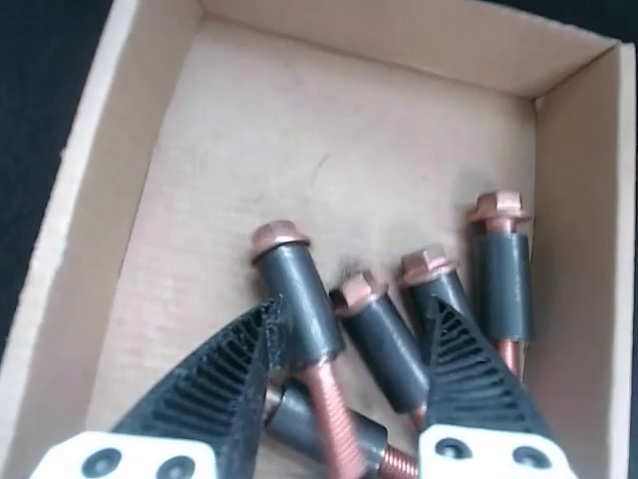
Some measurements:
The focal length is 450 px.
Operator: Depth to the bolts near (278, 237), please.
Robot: About 15.1 cm from the camera.
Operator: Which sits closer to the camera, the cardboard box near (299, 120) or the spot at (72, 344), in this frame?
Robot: The closer one is the spot at (72, 344).
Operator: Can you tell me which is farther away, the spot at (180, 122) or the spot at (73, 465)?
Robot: Farther: the spot at (180, 122)
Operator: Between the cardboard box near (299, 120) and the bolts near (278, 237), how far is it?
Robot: They're about 5.8 cm apart.
